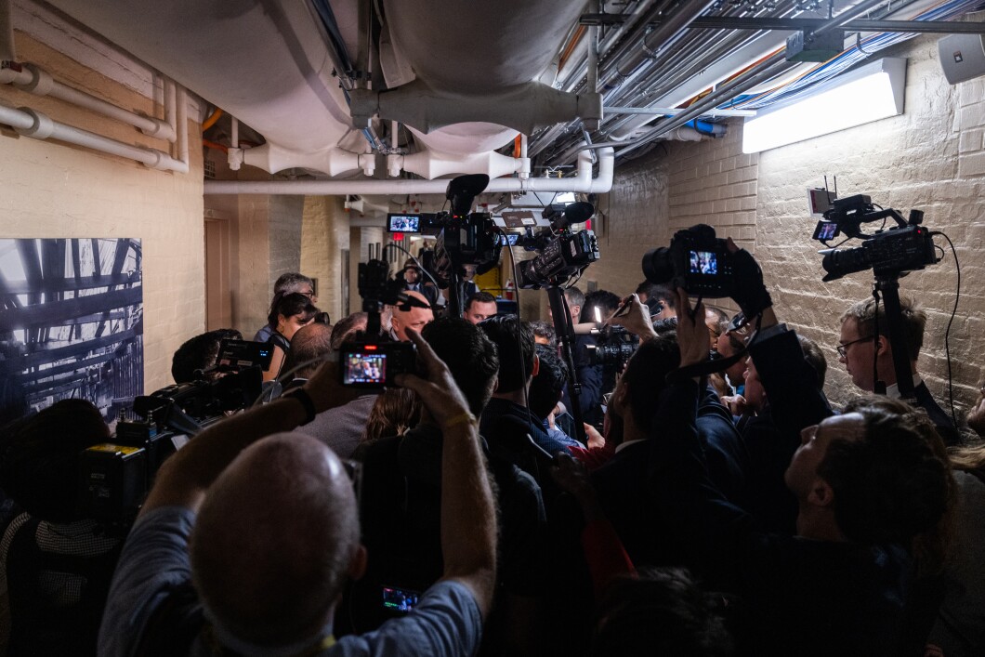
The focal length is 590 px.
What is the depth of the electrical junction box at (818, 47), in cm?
217.6
